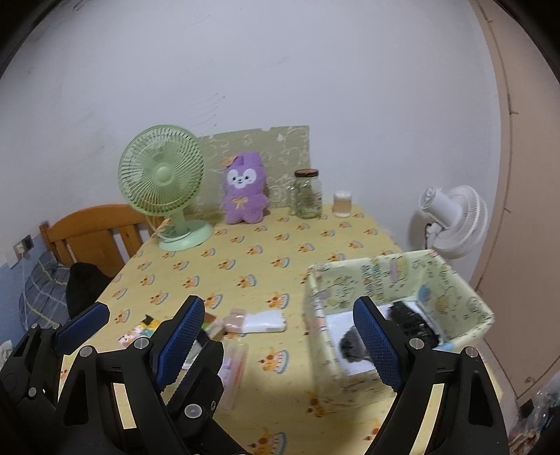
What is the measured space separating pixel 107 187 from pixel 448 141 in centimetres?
144.1

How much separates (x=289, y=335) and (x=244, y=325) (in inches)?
2.56

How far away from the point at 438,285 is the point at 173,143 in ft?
1.851

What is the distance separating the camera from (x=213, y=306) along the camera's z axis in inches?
13.74

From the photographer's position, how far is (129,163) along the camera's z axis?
0.373 metres

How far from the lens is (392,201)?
2.474 ft

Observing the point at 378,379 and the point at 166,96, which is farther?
the point at 166,96

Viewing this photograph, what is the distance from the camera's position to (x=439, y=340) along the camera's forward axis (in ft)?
0.627

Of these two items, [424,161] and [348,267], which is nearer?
[348,267]

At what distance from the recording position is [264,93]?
1.880 feet

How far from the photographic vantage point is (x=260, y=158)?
2.135ft

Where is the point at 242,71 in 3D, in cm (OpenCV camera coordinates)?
(-11.5, -54.5, 53.0)

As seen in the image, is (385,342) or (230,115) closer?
(385,342)

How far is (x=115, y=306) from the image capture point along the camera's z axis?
342mm

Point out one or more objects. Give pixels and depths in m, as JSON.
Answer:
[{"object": "patterned fabric basket", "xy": [385, 266], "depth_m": 0.264}]

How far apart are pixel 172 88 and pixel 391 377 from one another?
0.842 m

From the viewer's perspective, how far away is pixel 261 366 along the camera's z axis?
24.3cm

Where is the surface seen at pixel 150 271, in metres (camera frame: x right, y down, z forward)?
(-0.311, 0.072, 0.455)
